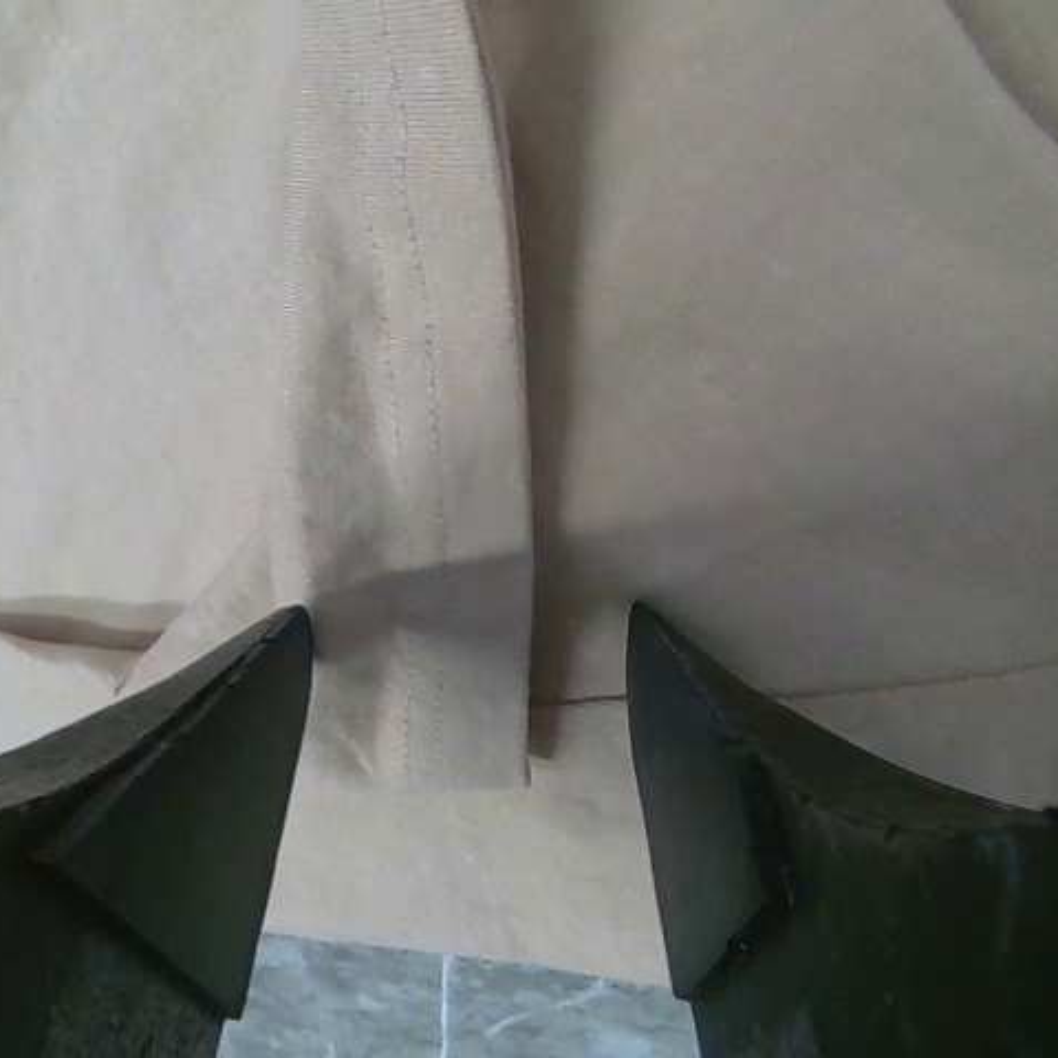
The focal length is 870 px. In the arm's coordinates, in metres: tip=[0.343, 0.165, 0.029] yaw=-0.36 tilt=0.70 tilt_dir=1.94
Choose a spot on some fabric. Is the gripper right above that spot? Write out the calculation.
Fabric: pixel (461, 329)
Going straight down, the gripper lands at: (486, 615)
Error right in the image ≈ -0.004 m
Error up in the image ≈ 0.050 m
Image right, in the arm's axes = (cos(yaw), sin(yaw)) = (cos(-0.36), sin(-0.36)) = (0.936, -0.352)
Image up, in the arm's axes = (-sin(yaw), cos(yaw)) = (0.352, 0.936)
Move = error right × image right + error up × image up = -0.004 × (0.936, -0.352) + 0.050 × (0.352, 0.936) = (0.014, 0.048) m
Target = tip + move = (0.343, 0.165) + (0.014, 0.048) = (0.357, 0.213) m
Distance to move = √(0.014² + 0.048²) = 0.050 m
Lined up (within 0.02 m)? 0.050 ≥ 0.02, so no
